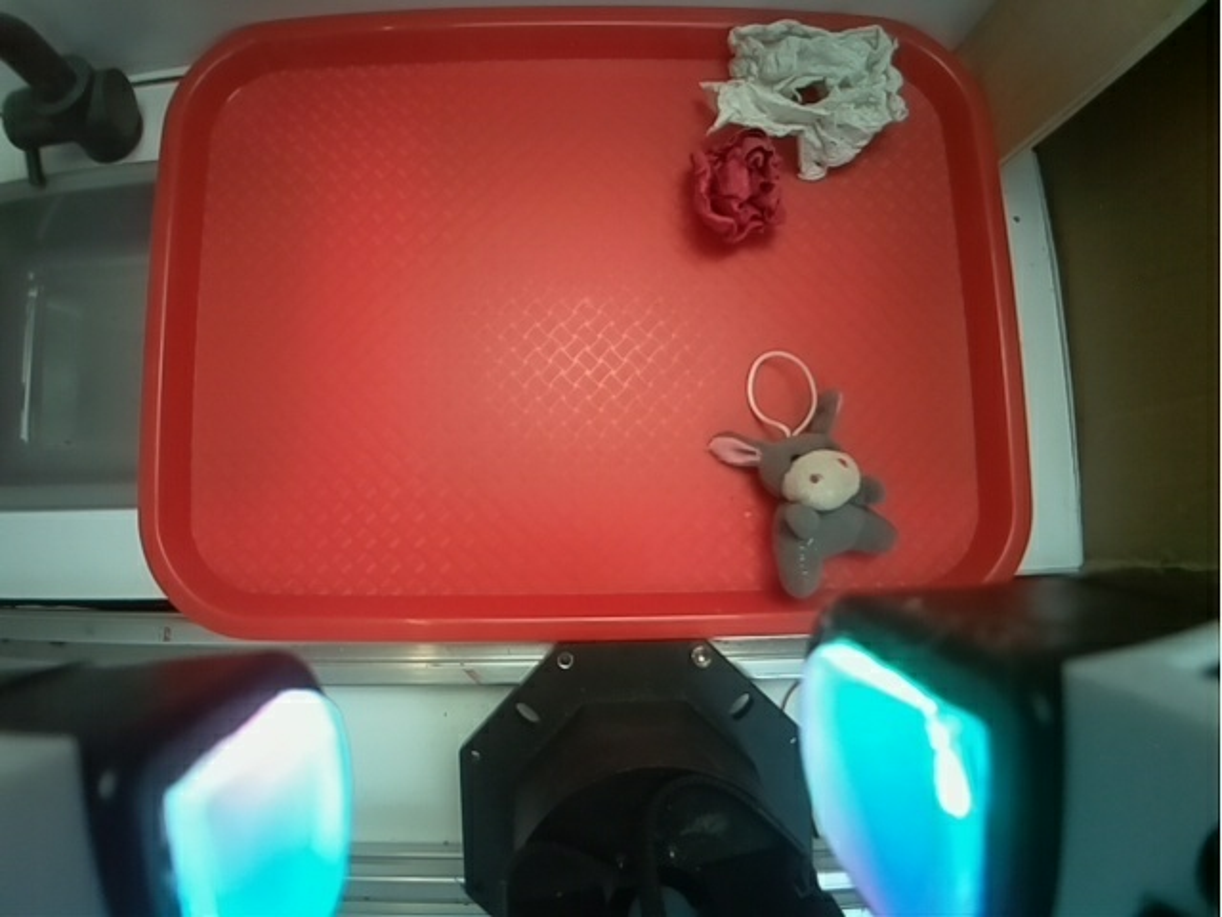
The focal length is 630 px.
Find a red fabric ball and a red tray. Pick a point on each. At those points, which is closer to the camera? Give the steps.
Red fabric ball: pixel (739, 191), depth ≈ 25.8 cm
Red tray: pixel (478, 344), depth ≈ 29.5 cm
Comparison: 25.8 < 29.5
Closer: red fabric ball
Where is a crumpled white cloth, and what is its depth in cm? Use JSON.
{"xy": [812, 86], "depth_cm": 28.5}
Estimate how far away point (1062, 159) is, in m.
0.29
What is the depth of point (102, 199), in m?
0.30
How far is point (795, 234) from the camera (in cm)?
29.5
